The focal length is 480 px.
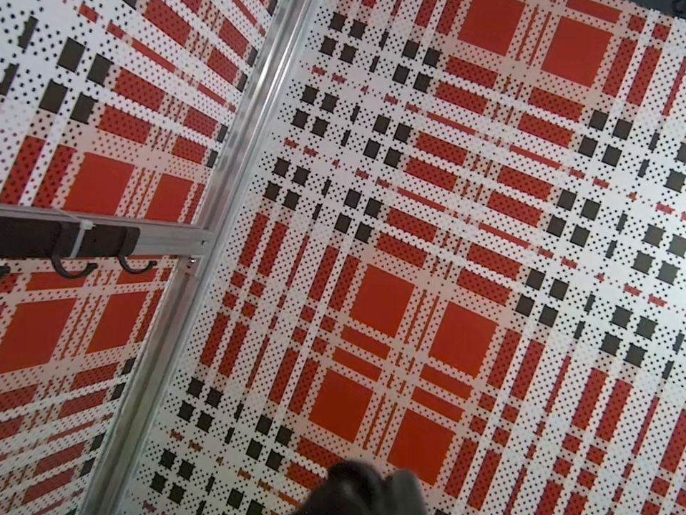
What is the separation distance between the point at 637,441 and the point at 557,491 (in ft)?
0.37

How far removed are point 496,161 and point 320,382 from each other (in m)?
0.36

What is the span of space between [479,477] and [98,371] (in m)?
0.49

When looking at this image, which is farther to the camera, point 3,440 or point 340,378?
point 340,378

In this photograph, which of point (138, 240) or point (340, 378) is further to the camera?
point (340, 378)

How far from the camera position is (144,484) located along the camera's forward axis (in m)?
0.72

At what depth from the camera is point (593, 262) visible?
58.4 cm

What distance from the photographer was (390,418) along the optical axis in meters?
0.64

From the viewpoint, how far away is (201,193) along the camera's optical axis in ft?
2.15

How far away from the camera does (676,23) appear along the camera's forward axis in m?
0.56

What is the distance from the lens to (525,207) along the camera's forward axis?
602mm

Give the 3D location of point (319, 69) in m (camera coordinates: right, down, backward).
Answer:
(-0.030, -0.246, -0.664)

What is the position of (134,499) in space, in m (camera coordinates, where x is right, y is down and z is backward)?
(-0.290, 0.316, -0.725)

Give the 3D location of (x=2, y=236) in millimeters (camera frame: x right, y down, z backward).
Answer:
(-244, -15, -369)

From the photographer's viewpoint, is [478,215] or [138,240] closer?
[138,240]

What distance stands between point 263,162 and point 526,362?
0.43 meters

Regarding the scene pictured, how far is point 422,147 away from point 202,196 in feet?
0.99

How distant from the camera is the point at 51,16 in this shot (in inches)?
14.30

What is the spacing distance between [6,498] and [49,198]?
1.115ft

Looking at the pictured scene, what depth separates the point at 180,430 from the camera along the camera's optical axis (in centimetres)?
70.9

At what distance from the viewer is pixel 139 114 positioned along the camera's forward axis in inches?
19.10
